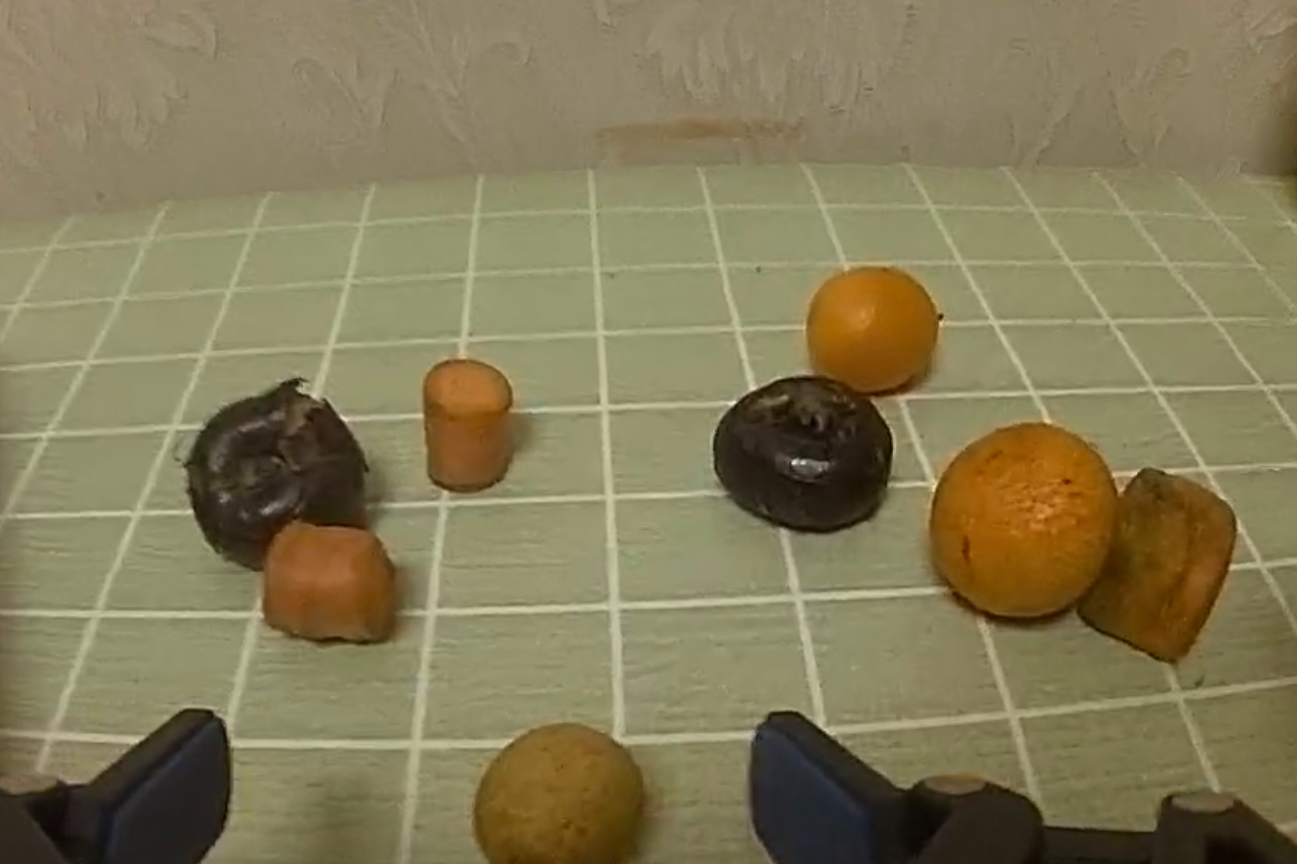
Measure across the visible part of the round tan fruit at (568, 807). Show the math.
Physical size ≈ 2.7 cm
Edges: (474, 799), (646, 815)
Size in the image = √((646 − 474)² + (815 − 799)²) = 173 px
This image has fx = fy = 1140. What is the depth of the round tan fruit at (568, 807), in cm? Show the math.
Depth = focal length × physical size / size in the image = 1140 × 2.7 / 173 = 17.8 cm
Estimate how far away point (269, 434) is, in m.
0.238
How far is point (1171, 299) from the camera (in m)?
0.301
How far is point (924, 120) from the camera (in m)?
0.390
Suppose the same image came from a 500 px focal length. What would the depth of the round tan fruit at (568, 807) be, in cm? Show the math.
Depth = focal length × physical size / size in the image = 500 × 2.7 / 173 = 7.8 cm
